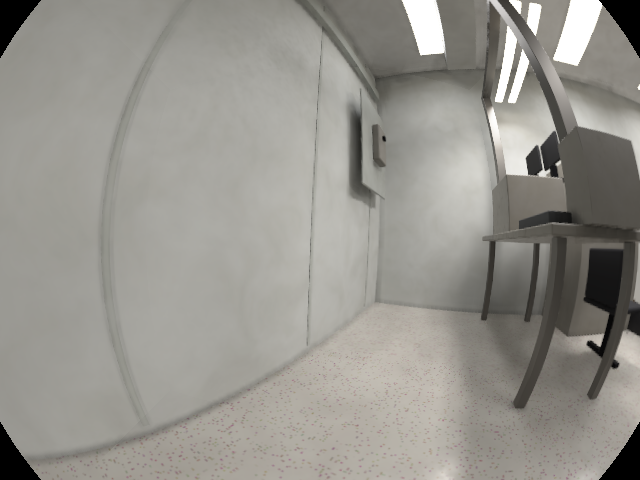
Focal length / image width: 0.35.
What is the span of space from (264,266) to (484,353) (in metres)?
1.62

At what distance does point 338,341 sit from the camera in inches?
61.92

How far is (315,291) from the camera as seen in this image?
4.770 ft

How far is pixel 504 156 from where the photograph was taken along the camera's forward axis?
184.7 cm

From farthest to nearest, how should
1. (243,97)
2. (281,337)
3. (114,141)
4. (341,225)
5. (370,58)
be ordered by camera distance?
(370,58) → (341,225) → (281,337) → (243,97) → (114,141)

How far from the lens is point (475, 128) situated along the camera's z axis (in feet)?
6.61

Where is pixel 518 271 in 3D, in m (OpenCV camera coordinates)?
(2.246, 0.356, 1.781)

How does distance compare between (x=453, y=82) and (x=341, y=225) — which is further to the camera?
(x=453, y=82)

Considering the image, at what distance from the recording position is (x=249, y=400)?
0.82m

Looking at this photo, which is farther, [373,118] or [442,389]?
[373,118]

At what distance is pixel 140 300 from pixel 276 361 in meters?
0.84

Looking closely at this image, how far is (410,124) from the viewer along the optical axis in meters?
2.46

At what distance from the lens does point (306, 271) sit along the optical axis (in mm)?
1354

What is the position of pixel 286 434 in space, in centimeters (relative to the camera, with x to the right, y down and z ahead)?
(-13.3, 77.0, 63.3)

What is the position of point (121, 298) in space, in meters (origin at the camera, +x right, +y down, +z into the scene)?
(-0.612, 0.180, 0.472)

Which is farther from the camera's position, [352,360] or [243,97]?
[352,360]

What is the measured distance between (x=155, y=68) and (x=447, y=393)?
6.305 feet

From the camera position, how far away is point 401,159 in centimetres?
253.9

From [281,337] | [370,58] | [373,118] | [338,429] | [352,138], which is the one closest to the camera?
[338,429]

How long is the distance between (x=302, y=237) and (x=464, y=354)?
1.41m

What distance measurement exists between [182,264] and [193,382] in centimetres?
49.3

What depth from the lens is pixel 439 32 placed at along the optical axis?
4.845ft

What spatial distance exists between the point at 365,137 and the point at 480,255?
1.79 meters
